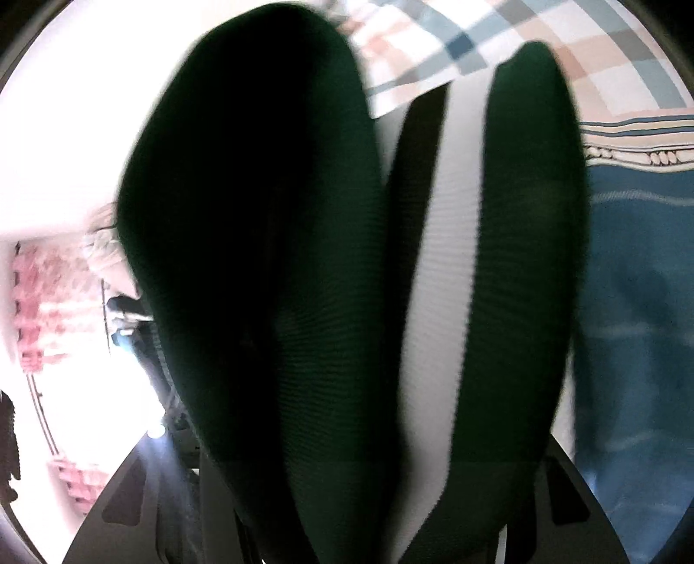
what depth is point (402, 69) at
The depth of point (402, 69) is 20.2 cm.

